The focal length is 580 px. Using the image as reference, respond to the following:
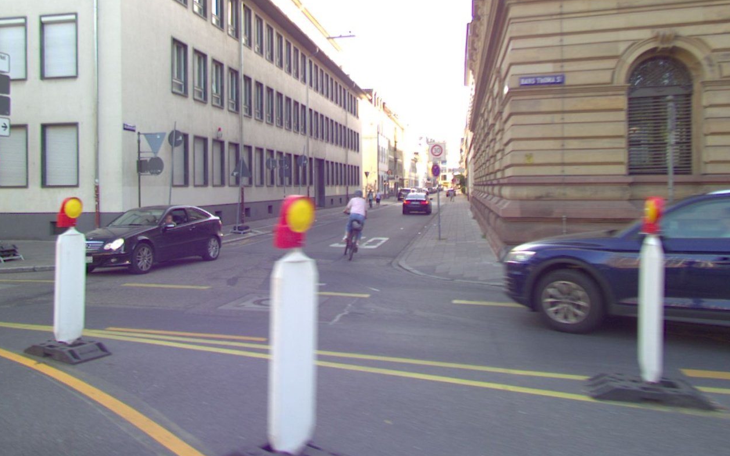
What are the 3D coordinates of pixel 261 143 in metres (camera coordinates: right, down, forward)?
(-5.67, -4.49, 30.86)

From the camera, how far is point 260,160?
31.0 m

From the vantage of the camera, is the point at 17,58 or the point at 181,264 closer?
the point at 181,264

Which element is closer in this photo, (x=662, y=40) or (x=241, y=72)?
(x=662, y=40)

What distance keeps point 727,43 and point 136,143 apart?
16.1 metres

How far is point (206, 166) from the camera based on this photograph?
2397 cm

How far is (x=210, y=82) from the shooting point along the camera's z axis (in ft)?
79.4

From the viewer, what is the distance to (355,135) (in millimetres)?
60281

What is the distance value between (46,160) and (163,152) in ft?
13.0

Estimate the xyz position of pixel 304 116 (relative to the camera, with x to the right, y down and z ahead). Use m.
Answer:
(-4.28, -7.54, 39.87)

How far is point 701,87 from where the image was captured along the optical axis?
12.1 metres

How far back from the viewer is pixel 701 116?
12.3 metres

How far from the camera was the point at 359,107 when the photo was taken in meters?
62.7

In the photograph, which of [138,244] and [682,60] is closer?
[138,244]

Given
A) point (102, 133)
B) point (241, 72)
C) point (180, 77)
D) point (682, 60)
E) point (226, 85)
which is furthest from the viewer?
point (241, 72)

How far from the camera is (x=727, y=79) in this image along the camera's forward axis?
11.9 meters

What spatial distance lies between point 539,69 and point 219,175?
16.7 m

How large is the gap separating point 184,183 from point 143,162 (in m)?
4.36

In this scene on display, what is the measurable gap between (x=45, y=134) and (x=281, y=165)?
1303 cm

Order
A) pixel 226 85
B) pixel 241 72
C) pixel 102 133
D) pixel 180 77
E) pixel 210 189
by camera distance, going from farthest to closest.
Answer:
pixel 241 72 > pixel 226 85 > pixel 210 189 > pixel 180 77 > pixel 102 133

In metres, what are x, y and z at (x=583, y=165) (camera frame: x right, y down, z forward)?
(4.51, -1.30, 12.59)

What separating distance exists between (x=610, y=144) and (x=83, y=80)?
49.8ft

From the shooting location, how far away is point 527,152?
41.8ft
